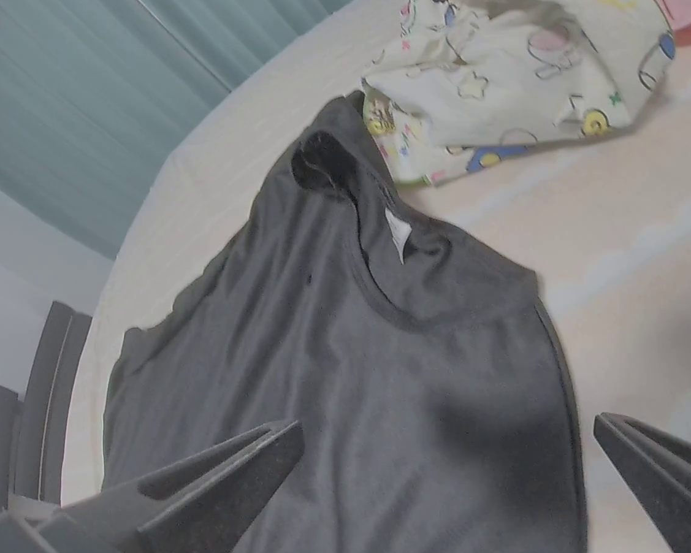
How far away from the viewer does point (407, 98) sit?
7.4in
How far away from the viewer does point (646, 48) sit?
3.4in
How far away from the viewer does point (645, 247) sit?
4.1in
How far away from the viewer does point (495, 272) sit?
6.0in
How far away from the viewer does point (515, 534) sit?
3.7in
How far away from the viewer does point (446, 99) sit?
6.6in
